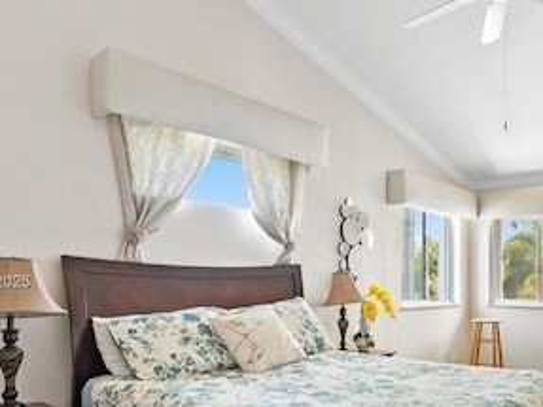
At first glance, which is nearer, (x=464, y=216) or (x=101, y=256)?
(x=101, y=256)

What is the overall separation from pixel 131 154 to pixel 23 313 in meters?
1.17

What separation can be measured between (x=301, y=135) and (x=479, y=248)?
3.05 meters

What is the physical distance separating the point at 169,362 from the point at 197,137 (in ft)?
4.92

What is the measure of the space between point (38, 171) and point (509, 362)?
490 cm

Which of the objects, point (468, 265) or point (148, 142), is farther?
point (468, 265)

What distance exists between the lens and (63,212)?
309 centimetres

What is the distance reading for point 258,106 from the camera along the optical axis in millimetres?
3718

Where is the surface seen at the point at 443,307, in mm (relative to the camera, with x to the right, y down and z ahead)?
(1920, 1152, 5274)

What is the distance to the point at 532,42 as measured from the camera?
138 inches

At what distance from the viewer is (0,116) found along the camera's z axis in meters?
2.97

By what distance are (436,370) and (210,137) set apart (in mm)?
2051

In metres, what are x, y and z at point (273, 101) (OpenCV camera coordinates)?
(0.06, -0.75, 4.10)

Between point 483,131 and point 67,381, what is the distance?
4.00m

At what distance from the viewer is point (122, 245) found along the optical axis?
326cm

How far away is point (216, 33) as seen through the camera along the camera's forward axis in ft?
12.7

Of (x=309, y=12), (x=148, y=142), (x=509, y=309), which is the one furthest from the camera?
(x=509, y=309)

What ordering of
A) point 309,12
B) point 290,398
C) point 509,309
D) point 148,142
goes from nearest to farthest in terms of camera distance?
1. point 290,398
2. point 148,142
3. point 309,12
4. point 509,309

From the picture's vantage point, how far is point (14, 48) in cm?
307

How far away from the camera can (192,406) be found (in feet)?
6.92

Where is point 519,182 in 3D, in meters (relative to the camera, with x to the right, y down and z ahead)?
(2.86, -0.27, 5.44)

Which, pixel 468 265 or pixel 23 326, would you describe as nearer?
pixel 23 326

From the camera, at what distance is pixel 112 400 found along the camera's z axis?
2.50 metres
